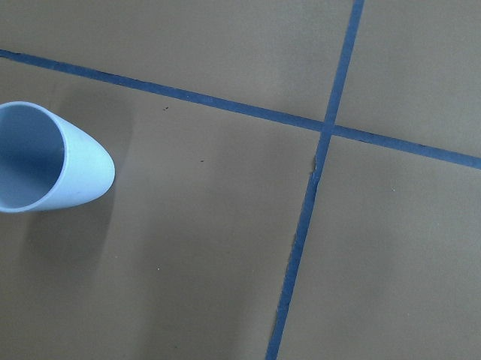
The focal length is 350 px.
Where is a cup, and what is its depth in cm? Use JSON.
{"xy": [54, 166], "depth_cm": 32.9}
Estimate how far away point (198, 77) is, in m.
0.347
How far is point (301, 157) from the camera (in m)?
0.332
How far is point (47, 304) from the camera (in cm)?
33.5
